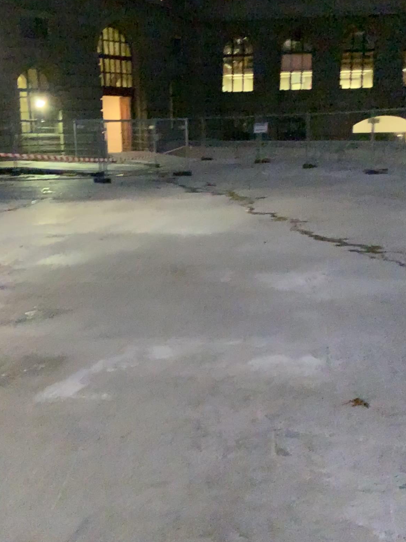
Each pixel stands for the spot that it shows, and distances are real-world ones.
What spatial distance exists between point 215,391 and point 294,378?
1.70ft

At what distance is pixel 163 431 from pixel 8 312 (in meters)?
2.36

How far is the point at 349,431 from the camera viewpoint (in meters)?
2.80

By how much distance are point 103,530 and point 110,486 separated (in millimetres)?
282

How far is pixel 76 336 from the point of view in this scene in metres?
4.12

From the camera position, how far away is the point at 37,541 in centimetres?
203

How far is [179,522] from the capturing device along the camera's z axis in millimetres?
2125

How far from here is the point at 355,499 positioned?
89.4 inches

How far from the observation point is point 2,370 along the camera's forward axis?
139 inches

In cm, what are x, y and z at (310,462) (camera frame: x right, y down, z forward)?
(48, 86, 252)

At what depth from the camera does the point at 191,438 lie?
8.98 ft

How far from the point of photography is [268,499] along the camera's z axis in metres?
2.27

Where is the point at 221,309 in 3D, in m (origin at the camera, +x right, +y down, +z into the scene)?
(0.15, 0.33, 4.71)

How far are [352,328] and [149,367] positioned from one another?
1.65m

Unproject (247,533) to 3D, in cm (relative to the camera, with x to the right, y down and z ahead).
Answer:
(16, 97, 207)

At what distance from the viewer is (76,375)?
11.4 feet
